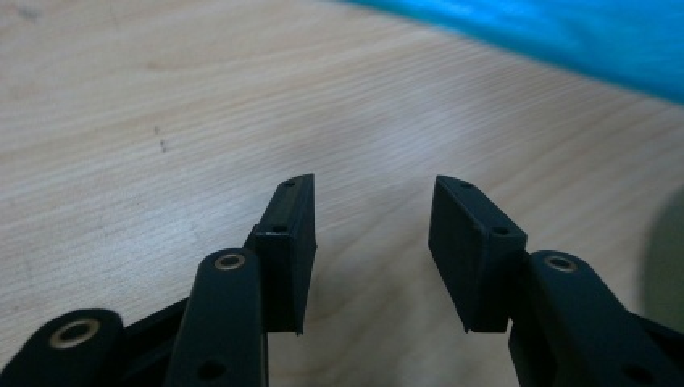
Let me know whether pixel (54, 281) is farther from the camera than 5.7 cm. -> Yes.
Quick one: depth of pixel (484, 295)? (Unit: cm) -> Roughly 7.7 cm.
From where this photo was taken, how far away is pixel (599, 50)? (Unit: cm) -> Approximately 17.2 cm.
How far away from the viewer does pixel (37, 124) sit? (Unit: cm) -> 13.1 cm from the camera.
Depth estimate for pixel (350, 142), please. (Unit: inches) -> Pixel (350, 142) sits about 5.5 in away.
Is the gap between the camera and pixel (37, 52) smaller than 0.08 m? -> No.
